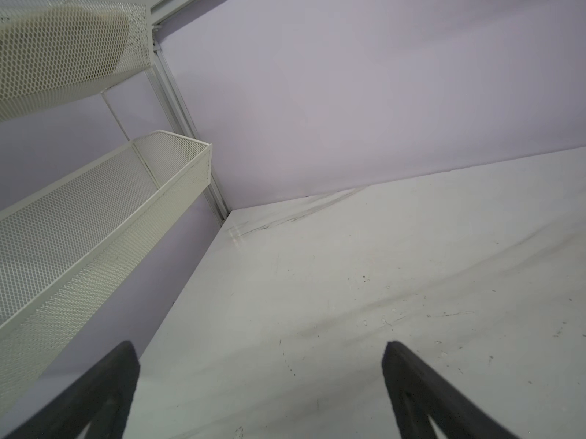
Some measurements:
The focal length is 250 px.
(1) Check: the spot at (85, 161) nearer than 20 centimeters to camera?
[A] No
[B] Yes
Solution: [A] No
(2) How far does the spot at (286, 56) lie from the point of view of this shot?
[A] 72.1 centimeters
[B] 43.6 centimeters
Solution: [B] 43.6 centimeters
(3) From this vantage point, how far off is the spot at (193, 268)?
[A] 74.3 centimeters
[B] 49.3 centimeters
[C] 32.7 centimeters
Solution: [B] 49.3 centimeters
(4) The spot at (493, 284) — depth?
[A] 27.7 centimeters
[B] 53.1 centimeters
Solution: [A] 27.7 centimeters
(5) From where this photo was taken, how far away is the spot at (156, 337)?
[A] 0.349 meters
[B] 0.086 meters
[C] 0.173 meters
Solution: [A] 0.349 meters
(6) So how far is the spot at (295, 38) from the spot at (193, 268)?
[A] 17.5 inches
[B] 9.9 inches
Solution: [A] 17.5 inches
